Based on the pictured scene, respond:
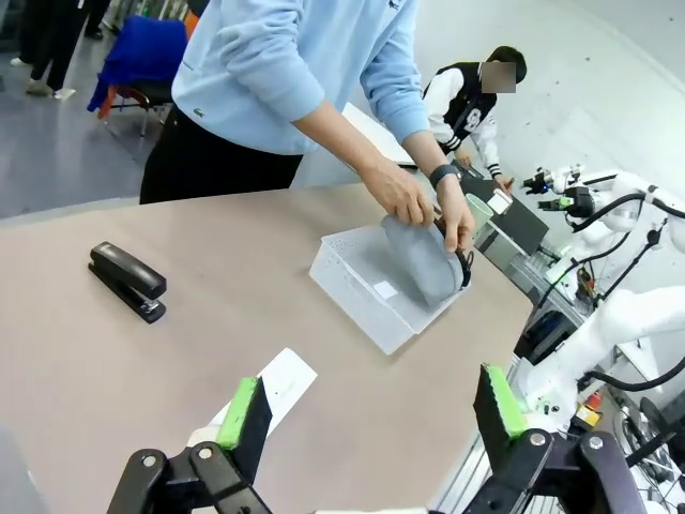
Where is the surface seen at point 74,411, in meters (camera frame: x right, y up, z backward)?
(-0.277, -0.156, -0.329)

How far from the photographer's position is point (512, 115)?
2786mm

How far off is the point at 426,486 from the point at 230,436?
48.5 cm

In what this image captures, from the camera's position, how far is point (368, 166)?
2.247 feet

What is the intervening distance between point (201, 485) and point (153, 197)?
0.857m

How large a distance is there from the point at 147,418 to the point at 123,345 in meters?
0.111

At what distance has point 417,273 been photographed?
72.5 centimetres

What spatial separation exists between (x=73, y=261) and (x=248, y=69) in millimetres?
421

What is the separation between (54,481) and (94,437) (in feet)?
0.239

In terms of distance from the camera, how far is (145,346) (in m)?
0.465

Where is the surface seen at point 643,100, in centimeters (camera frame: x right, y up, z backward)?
(240.1, 128.1, -212.0)

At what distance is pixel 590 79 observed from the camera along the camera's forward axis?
2.346 meters

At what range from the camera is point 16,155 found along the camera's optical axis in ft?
5.956

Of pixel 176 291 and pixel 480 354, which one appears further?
pixel 480 354

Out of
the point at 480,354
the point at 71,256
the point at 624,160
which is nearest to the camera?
the point at 71,256

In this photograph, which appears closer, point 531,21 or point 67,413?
point 67,413

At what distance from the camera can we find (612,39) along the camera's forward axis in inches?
83.64

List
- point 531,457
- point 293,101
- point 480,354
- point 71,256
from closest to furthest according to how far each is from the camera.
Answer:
point 531,457
point 71,256
point 293,101
point 480,354

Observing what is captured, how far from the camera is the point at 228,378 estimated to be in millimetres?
506

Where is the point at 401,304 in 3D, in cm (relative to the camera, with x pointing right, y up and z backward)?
(13.3, -7.7, -75.0)

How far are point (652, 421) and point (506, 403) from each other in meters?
1.305

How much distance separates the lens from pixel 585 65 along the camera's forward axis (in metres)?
2.331
